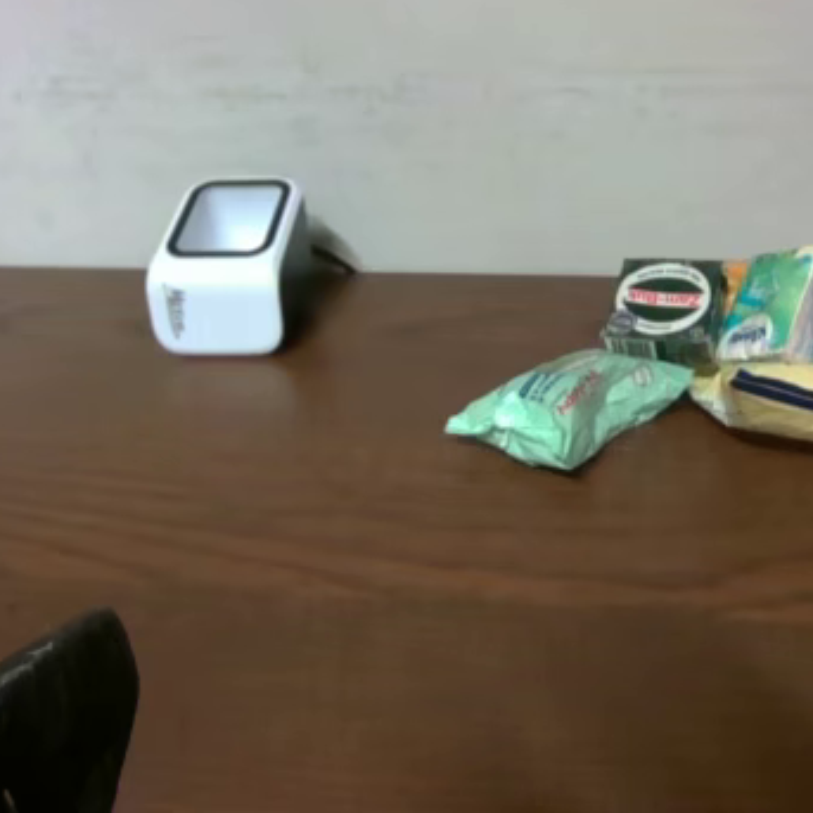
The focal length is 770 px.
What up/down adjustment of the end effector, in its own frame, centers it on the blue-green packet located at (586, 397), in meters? 0.102 down
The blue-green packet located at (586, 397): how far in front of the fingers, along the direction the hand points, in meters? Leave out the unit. 0.291
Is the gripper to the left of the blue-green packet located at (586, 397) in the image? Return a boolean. true
